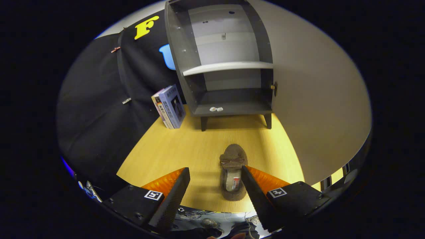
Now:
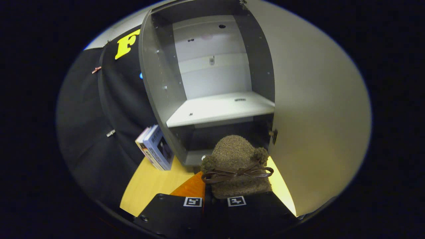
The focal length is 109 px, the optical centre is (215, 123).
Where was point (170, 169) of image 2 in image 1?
[179, 127]
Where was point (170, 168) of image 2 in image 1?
[180, 126]
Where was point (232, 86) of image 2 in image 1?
[242, 55]
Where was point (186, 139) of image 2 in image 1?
[198, 94]
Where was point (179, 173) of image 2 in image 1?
[187, 130]
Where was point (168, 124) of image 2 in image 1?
[184, 74]
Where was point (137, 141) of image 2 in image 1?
[153, 96]
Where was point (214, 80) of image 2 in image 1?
[226, 50]
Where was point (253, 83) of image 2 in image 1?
[260, 54]
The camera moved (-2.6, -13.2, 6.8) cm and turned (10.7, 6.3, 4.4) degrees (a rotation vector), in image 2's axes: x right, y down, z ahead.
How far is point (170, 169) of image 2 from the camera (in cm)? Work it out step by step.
Same point in image 1: (179, 127)
Lens distortion: too large to triangulate
Estimated depth ≈ 52.3 cm
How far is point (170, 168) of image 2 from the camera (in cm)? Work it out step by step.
Same point in image 1: (180, 126)
Lens distortion: too large to triangulate
Estimated depth ≈ 52.6 cm
